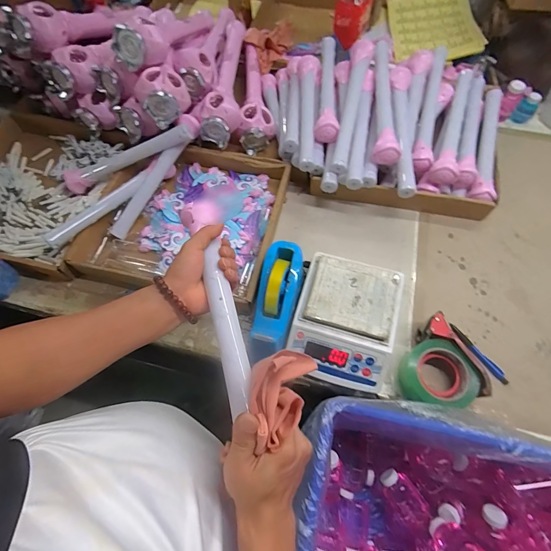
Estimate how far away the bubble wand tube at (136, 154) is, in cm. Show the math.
Edges: (66, 187), (198, 123)
Physical span: about 32.4 cm
Apparent span = sqrt((198 - 66)^2 + (187 - 123)^2) = 147 px
Focal length: about 330 px
Depth = focal length * physical span / apparent span = 330 * 32.4 / 147 = 72.7 cm
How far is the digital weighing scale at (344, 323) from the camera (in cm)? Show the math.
Edges: (361, 262), (331, 383)
Physical span: about 22.3 cm
Apparent span = sqrt((361 - 331)^2 + (383 - 262)^2) = 125 px
Depth = focal length * physical span / apparent span = 330 * 22.3 / 125 = 58.9 cm
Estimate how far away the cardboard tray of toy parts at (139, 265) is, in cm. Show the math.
Edges: (68, 245), (258, 279)
Physical span: about 41.3 cm
Apparent span = sqrt((258 - 68)^2 + (279 - 245)^2) = 193 px
Depth = focal length * physical span / apparent span = 330 * 41.3 / 193 = 70.6 cm
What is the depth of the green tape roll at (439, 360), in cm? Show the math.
Edges: (396, 379), (480, 379)
Physical span: about 14.0 cm
Apparent span = 480 - 396 = 84 px
Depth = focal length * physical span / apparent span = 330 * 14.0 / 84 = 55.0 cm
